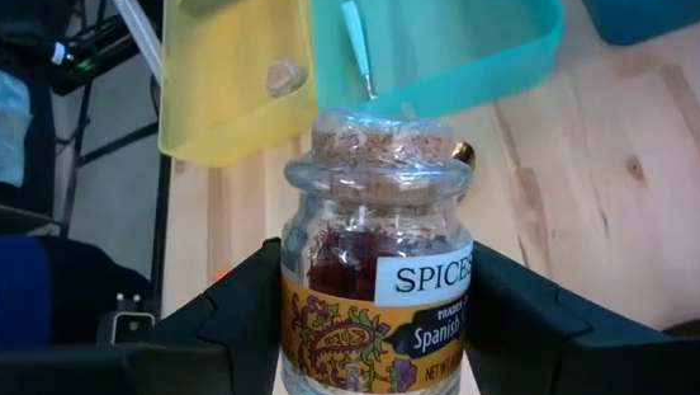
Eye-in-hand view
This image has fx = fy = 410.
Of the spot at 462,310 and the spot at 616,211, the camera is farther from the spot at 616,211.
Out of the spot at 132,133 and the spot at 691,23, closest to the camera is the spot at 691,23.
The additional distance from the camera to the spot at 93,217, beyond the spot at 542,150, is 66.6 inches.
